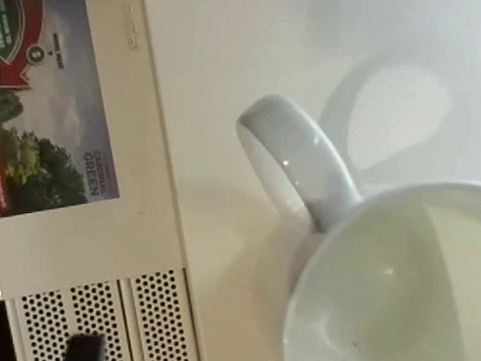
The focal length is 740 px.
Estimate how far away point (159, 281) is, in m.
0.487
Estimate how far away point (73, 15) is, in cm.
44.8
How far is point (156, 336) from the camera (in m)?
0.496
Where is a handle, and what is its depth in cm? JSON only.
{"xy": [297, 163], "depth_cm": 21.7}
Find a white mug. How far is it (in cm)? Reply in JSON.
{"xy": [442, 285], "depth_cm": 29.2}
